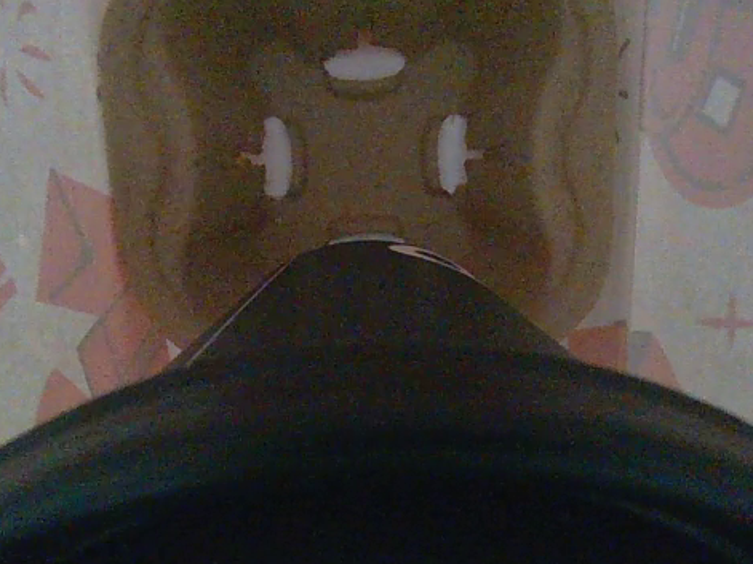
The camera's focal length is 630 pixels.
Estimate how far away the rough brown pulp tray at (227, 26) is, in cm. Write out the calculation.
Actual size ~ 13.3 cm
Edges: (106, 135), (614, 135)
Apparent size = 614 - 106 = 508 px
Depth = focal length * actual size / apparent size = 630 * 13.3 / 508 = 16.5 cm
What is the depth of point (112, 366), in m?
0.183
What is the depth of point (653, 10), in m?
0.163
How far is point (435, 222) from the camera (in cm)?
17.0
